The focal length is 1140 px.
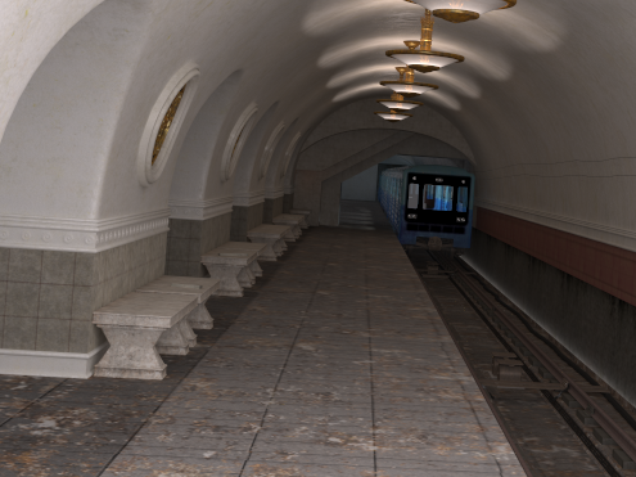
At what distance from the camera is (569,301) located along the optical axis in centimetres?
1906

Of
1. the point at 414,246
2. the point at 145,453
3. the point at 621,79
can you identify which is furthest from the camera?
the point at 414,246

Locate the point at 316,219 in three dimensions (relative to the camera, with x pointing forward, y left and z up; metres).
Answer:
(35.31, 0.02, 0.60)

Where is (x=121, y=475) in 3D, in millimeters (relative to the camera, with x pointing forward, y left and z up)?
(6501, 1059, -1284)

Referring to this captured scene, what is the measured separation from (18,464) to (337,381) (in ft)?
11.4

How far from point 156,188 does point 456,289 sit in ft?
61.9

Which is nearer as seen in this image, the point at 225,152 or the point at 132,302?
the point at 132,302

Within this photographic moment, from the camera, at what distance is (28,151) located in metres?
9.09

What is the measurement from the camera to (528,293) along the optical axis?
77.7 feet

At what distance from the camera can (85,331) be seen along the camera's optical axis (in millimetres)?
9185

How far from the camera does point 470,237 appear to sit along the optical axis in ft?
111

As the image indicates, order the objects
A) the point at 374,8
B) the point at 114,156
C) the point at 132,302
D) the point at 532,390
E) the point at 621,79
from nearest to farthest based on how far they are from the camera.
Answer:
the point at 114,156 → the point at 132,302 → the point at 621,79 → the point at 374,8 → the point at 532,390

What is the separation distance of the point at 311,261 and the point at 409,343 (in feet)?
32.3

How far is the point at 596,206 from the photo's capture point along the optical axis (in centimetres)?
1669

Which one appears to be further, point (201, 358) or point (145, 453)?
point (201, 358)

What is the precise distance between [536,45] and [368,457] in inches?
359

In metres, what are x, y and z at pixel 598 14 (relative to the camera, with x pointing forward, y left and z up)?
(11.40, -2.87, 2.30)

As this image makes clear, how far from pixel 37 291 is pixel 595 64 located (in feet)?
23.8

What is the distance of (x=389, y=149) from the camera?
35.9 meters

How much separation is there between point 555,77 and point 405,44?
386 cm

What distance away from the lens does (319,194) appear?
3526 centimetres

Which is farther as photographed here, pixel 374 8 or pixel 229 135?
pixel 229 135

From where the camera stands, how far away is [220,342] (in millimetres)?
11324
